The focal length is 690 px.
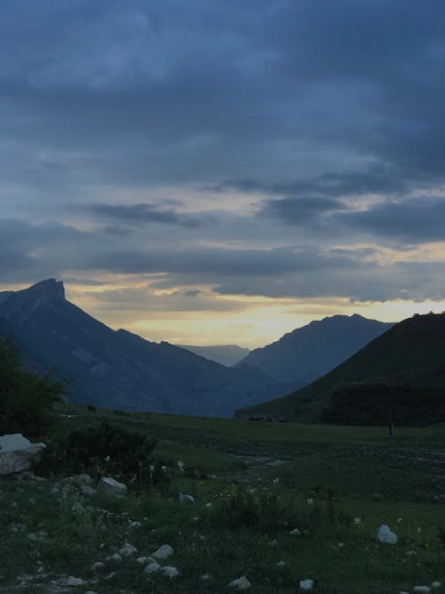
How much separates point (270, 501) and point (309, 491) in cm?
1264

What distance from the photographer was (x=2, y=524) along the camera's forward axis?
13.9 meters

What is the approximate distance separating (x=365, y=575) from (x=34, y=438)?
1978 centimetres

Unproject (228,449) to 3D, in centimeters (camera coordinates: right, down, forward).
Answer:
(39, 1013, 4581)

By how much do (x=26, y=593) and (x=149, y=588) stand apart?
1.72m

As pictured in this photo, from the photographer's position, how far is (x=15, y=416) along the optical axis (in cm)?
2797

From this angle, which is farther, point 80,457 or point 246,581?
point 80,457

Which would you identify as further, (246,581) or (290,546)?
(290,546)

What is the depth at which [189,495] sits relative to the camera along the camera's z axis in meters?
17.8

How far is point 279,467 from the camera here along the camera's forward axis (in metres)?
33.1

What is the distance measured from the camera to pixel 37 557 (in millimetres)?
11469

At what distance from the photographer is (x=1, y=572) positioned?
1068 cm

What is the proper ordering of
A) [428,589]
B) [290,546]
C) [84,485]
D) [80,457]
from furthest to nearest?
[80,457]
[84,485]
[290,546]
[428,589]

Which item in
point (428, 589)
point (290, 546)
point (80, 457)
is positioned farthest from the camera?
point (80, 457)

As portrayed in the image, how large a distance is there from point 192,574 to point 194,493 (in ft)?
27.5

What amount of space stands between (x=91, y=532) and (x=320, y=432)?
2287 inches

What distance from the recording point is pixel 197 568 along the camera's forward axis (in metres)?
10.7

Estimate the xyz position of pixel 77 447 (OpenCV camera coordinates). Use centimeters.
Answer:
(-459, 477, 2183)

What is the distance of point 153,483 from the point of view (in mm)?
19844

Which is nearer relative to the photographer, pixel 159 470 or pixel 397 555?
pixel 397 555

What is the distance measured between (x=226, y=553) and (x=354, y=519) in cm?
507

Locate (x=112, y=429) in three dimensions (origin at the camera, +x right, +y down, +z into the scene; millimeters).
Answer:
(-3535, 4265, 22125)

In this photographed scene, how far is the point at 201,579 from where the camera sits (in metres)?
10.2
